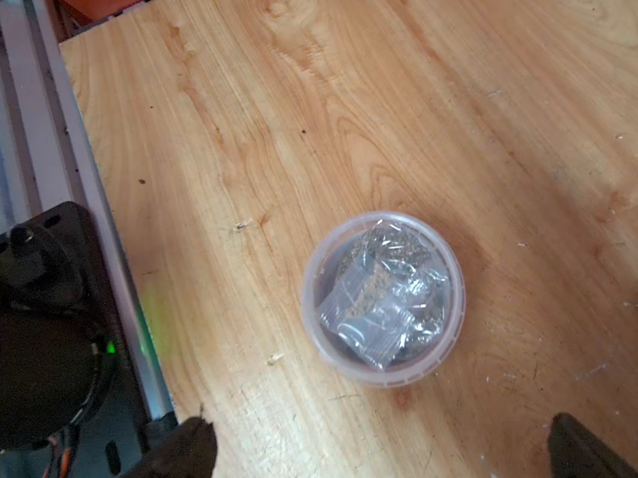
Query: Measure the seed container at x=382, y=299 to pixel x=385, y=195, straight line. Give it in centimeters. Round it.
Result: about 10 cm
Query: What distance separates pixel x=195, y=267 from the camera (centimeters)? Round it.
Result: about 24 cm
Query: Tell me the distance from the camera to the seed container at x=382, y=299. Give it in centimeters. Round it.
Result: about 14 cm
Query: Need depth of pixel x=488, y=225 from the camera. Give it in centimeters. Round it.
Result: about 20 cm
